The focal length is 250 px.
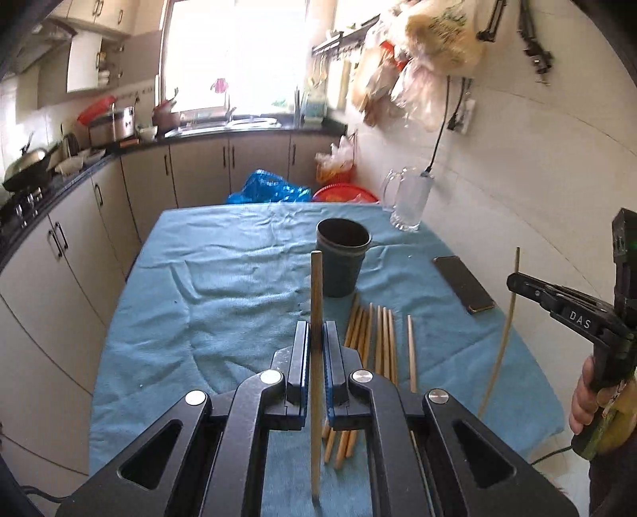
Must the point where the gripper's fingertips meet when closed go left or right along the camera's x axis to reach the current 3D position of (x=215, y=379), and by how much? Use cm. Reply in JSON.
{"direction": "left", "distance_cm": 12.0}

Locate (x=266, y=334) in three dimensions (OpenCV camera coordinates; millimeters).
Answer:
(-67, 93, 315)

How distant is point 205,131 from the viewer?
3.890 ft

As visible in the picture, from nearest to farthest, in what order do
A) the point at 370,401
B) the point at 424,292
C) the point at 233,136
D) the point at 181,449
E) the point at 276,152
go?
the point at 181,449 < the point at 370,401 < the point at 424,292 < the point at 233,136 < the point at 276,152

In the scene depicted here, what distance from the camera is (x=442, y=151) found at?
2.177 ft

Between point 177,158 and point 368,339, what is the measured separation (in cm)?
143.7

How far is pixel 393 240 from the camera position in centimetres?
54.3

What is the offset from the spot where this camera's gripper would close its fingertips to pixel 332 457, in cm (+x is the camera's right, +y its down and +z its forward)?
(1.6, 16.6, 6.5)

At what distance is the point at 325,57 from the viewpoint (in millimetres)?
1298

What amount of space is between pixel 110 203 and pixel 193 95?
1095mm

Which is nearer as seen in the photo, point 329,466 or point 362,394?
point 362,394

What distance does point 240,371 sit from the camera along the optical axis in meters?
0.266

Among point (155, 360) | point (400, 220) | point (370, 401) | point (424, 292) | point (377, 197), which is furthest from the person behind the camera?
point (377, 197)

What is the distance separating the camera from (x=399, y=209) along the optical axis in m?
0.582

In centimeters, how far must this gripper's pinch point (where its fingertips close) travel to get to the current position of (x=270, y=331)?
20.7

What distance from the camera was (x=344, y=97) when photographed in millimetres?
1284

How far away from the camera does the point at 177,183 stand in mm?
1272

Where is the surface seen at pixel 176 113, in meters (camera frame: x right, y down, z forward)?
(-1.006, -1.086, 1.290)

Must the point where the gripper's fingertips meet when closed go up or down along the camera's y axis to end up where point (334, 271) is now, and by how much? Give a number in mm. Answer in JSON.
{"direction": "up", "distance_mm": 26}

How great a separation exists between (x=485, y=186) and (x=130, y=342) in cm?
83.7

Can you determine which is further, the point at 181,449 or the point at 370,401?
the point at 370,401

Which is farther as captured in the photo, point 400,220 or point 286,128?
point 286,128

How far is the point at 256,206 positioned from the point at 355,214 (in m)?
0.253

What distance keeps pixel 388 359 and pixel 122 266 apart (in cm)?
155.0

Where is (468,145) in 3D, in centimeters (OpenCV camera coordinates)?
(44.4, -34.9, 55.1)

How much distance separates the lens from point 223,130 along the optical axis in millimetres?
1174

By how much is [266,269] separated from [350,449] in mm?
310
